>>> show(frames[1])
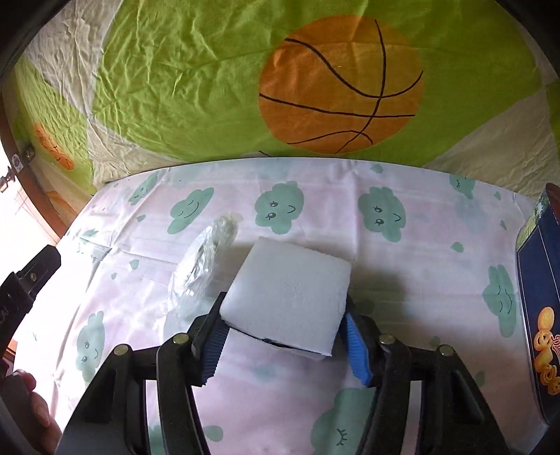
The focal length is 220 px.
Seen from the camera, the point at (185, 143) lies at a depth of 8.6 inches.
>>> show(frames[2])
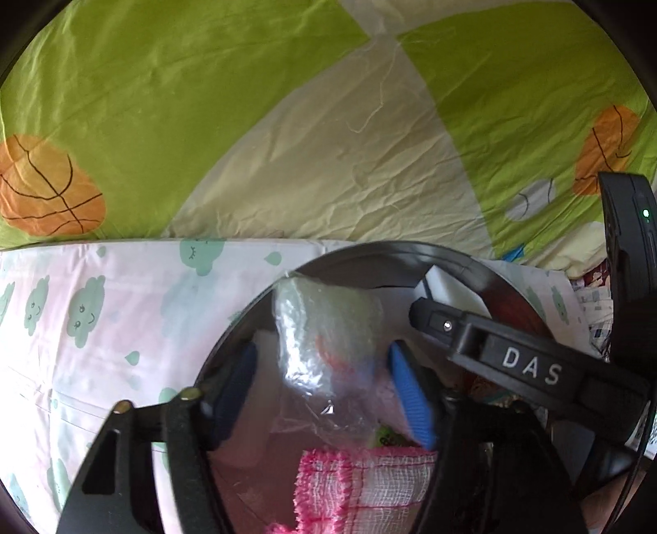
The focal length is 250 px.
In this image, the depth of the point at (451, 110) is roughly 4.9 inches.
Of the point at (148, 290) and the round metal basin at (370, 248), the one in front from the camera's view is the round metal basin at (370, 248).
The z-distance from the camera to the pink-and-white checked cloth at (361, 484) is 3.2 inches.
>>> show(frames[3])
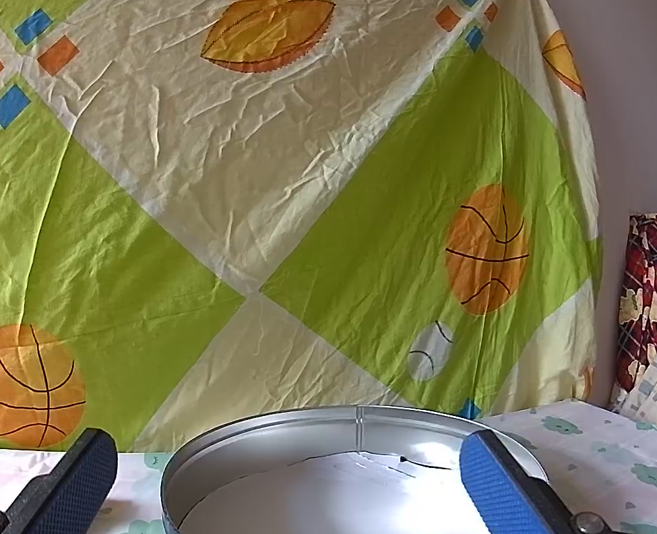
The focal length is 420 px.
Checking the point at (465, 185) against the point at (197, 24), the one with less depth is the point at (197, 24).
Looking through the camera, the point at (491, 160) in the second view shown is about 6.2 inches away.
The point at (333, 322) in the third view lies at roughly 17.9 inches from the camera.
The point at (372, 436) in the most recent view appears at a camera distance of 15.2 inches.
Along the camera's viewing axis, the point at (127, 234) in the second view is 7.3 inches out.
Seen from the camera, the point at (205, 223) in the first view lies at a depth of 7.6 inches.
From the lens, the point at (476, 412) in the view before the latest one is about 2.4 inches away.
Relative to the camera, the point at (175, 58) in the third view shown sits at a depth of 14.5 inches.
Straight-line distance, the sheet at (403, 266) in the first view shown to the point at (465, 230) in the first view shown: 3.4 inches.
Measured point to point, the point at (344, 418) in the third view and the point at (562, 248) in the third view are 15.1 inches apart.
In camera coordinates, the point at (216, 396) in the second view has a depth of 2.8 inches.
